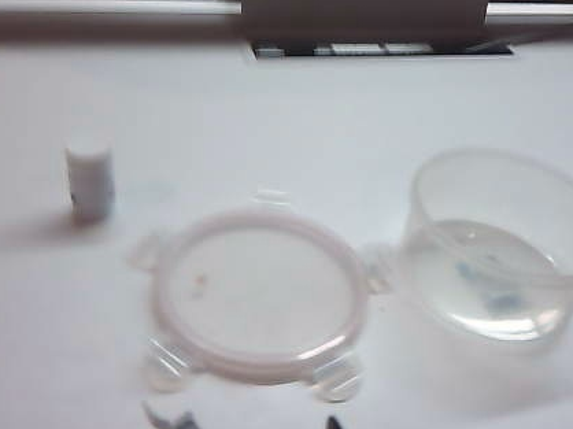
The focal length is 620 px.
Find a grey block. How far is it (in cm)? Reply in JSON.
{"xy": [363, 8], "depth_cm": 85.7}
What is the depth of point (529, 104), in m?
0.769
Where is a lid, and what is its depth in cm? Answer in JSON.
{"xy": [259, 295], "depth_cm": 45.6}
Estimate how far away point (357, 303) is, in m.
0.464
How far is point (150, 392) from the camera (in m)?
0.383
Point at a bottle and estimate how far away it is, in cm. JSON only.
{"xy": [88, 178], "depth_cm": 47.5}
